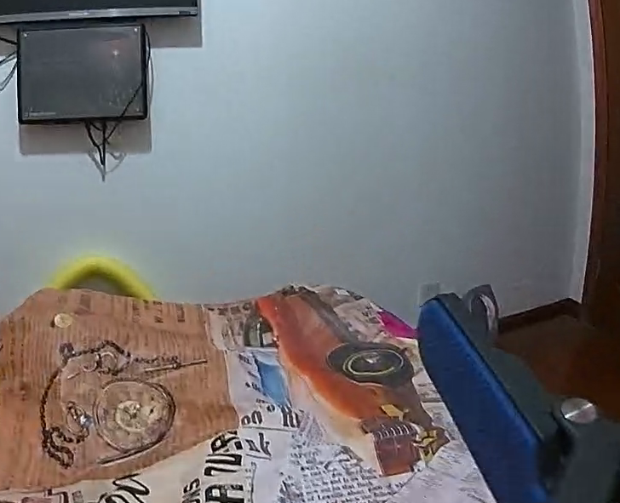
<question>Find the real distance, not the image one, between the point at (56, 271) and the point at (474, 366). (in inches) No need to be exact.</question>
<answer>66</answer>
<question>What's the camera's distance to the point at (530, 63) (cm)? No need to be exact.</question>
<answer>198</answer>
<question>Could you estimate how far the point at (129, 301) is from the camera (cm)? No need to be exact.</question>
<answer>103</answer>
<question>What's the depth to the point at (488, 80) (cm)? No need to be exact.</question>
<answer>192</answer>
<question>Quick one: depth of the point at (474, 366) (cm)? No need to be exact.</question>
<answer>10</answer>
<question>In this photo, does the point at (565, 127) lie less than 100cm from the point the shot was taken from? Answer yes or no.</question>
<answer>No</answer>
